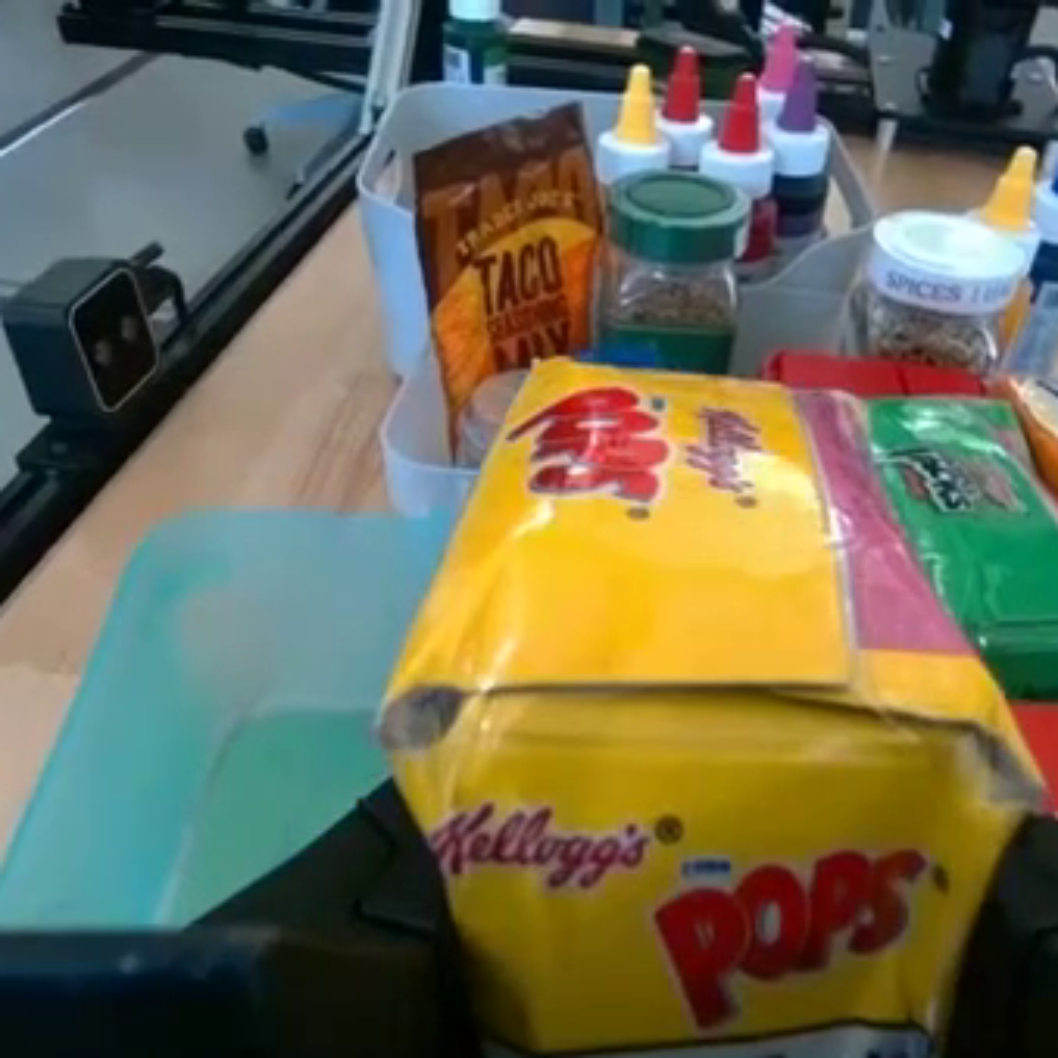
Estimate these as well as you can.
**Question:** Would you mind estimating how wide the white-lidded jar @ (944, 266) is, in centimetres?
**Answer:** 4.0 centimetres

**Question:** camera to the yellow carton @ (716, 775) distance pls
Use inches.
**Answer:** 2.3 inches

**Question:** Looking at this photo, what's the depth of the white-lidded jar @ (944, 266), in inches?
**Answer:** 11.5 inches

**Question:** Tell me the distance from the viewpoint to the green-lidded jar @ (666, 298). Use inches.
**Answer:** 12.2 inches

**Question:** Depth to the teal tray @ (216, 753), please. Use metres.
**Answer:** 0.272 metres

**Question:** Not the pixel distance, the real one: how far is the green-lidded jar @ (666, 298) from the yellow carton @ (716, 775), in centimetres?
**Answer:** 26.9 centimetres

